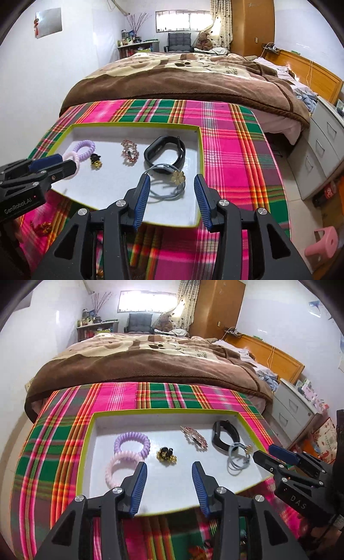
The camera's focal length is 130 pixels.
| far object the white tray at pixel (x=167, y=418) vs pixel (x=123, y=461) | The white tray at pixel (x=167, y=418). |
| pixel (x=180, y=465) compared to pixel (x=111, y=493), nearer | Pixel (x=111, y=493). |
| pixel (x=99, y=483) ↔ the white tray at pixel (x=167, y=418) distance | 150 millimetres. |
| pixel (x=99, y=483) z distance from camera | 144 millimetres. |
| pixel (x=176, y=378) distance from lens | 608 millimetres. |
